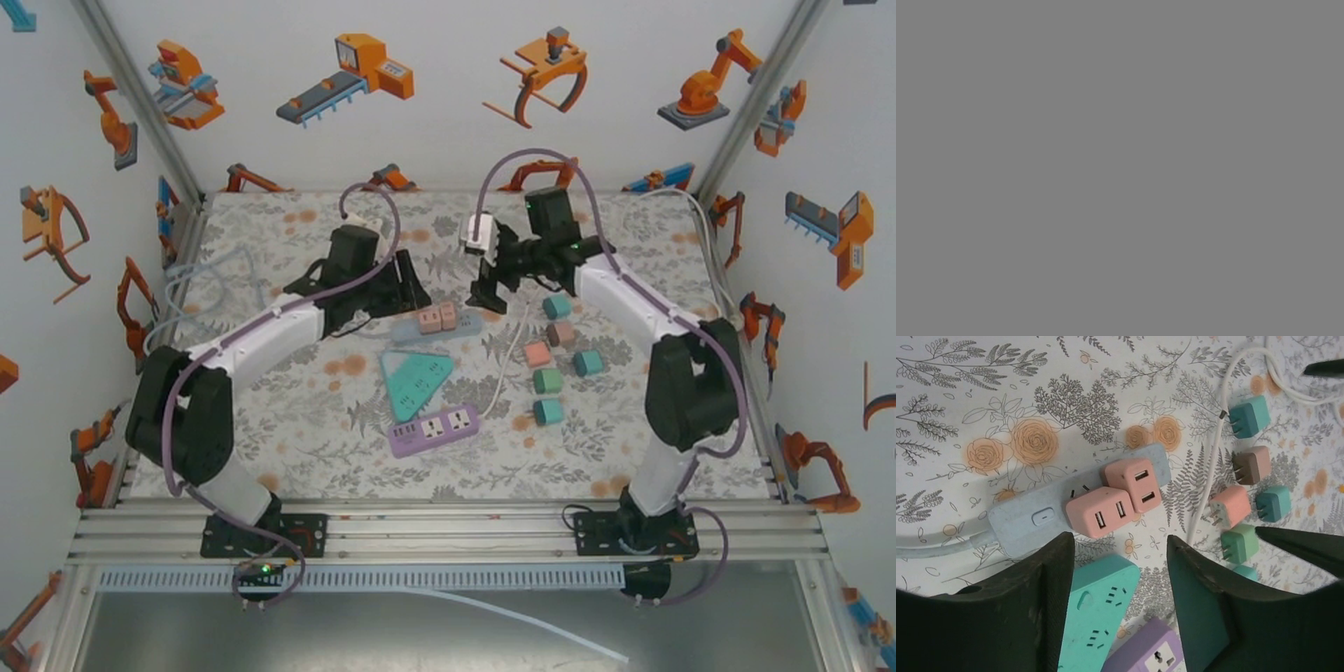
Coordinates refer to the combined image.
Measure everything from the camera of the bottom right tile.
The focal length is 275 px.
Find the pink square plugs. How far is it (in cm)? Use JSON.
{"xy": [1120, 499], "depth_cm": 20.1}
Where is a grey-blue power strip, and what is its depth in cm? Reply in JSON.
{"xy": [1030, 524], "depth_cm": 21.7}
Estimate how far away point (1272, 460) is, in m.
0.413
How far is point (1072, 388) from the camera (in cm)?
25.0
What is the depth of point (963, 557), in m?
0.220
